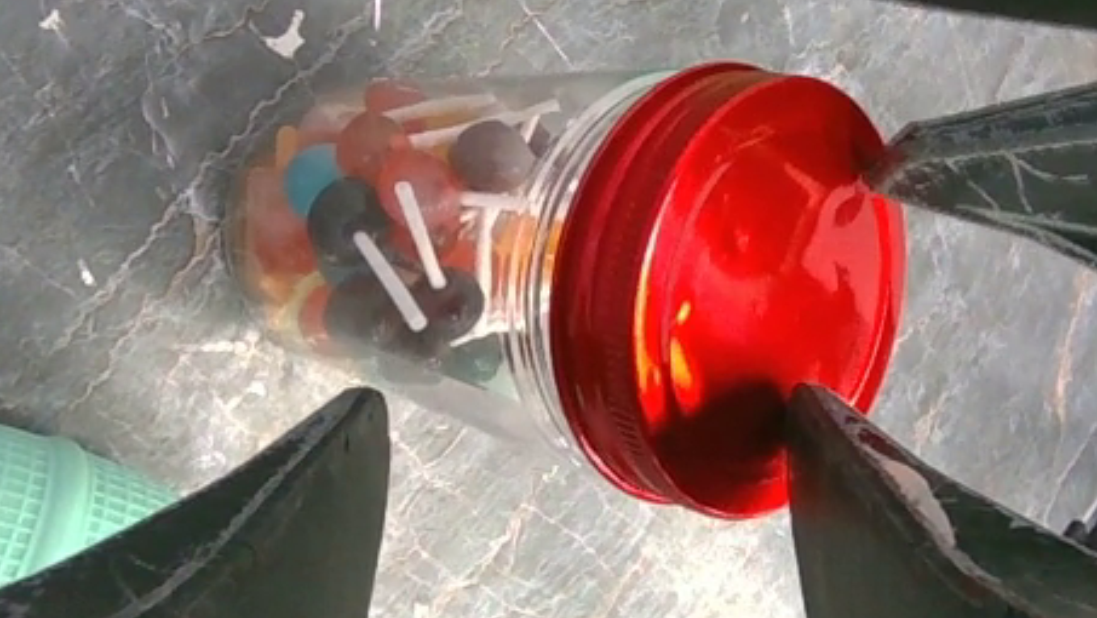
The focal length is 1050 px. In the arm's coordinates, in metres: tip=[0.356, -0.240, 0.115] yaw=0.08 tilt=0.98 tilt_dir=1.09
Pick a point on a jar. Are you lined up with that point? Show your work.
Jar: at (582, 253)
Spot straight below the gripper: (581, 405)
Gap right in the picture ~ -0.010 m
Gap up in the picture ~ 0.024 m
Picture right, in the arm's axes = (cos(yaw), sin(yaw)) = (cos(0.08), sin(0.08)) = (0.997, 0.080)
Picture up, in the arm's axes = (-sin(yaw), cos(yaw)) = (-0.080, 0.997)
Move = gap right * picture right + gap up * picture up = -0.010 * (0.997, 0.080) + 0.024 * (-0.080, 0.997) = (-0.012, 0.023) m
Target = tip + move = (0.356, -0.240) + (-0.012, 0.023) = (0.344, -0.217) m
Distance to move = sqrt((-0.012)**2 + 0.023**2) = 0.026 m
Lined up (within 0.02 m)? 0.026 >= 0.02, so no
